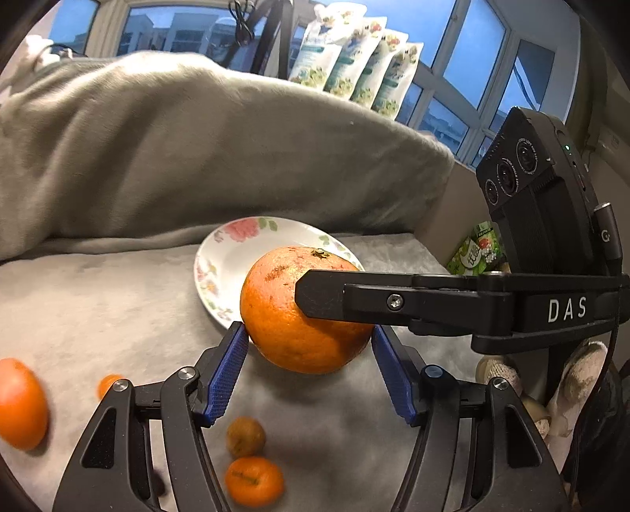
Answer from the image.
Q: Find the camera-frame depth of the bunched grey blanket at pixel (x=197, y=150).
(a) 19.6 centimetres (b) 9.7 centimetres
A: a
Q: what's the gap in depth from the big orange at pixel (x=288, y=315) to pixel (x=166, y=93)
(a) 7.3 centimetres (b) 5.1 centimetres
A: b
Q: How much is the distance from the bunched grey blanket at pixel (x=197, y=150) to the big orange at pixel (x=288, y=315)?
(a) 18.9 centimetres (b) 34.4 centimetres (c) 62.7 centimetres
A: a
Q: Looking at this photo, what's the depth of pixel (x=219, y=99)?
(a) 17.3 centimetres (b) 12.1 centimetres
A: a
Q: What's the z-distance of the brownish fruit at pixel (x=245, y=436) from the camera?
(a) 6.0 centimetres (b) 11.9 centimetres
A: b
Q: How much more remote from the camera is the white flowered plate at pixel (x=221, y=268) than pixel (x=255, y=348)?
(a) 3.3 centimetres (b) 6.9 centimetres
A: a
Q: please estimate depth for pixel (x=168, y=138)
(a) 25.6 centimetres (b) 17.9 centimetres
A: b
